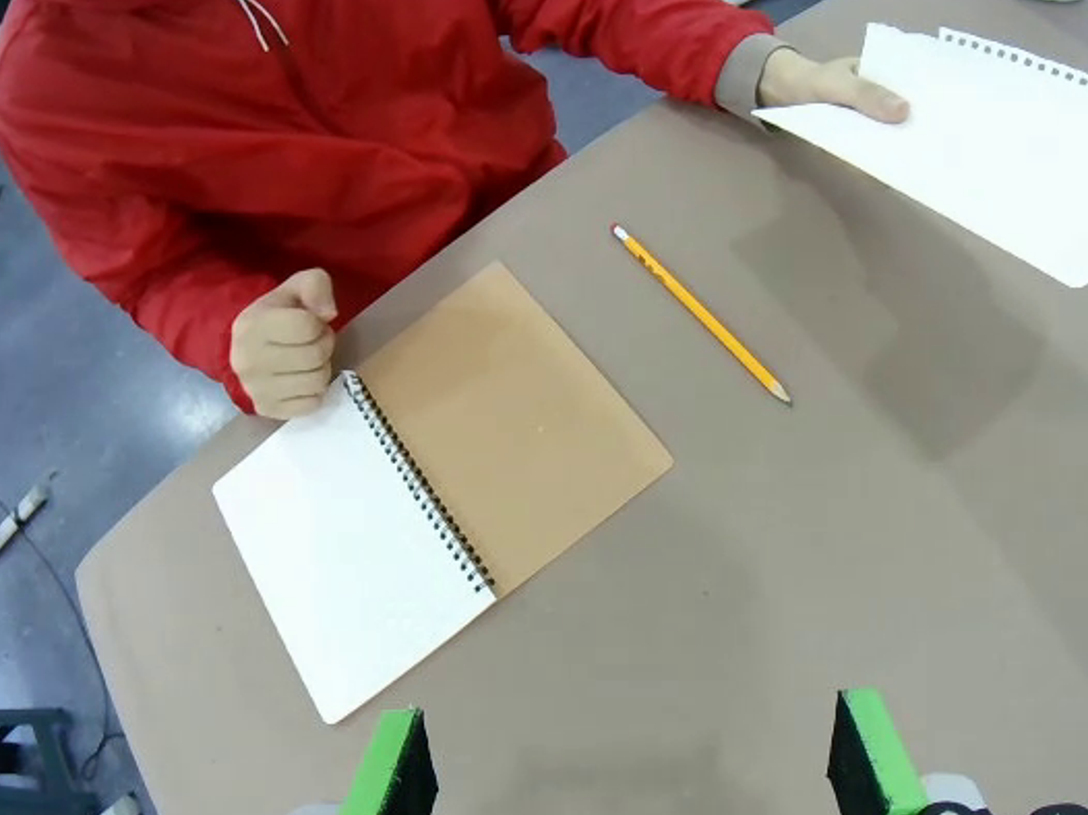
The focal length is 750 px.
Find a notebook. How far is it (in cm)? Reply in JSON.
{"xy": [460, 460], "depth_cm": 49.3}
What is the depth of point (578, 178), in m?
0.541
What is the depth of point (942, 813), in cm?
9.0
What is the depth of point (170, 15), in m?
0.398
